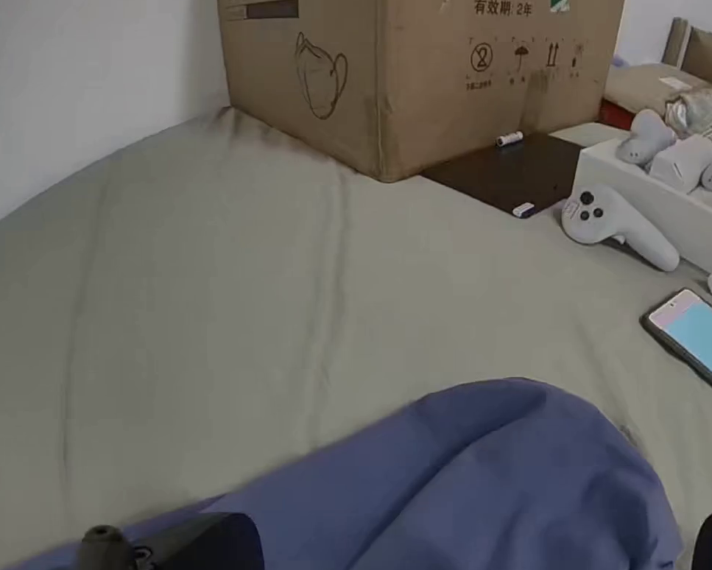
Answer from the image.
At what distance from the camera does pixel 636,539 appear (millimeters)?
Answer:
143
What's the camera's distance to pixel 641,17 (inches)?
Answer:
53.5
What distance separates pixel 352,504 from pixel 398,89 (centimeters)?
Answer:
42.4
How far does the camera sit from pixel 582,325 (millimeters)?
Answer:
299
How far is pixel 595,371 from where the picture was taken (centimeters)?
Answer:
26.3
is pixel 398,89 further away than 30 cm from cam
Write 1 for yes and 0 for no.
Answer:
1
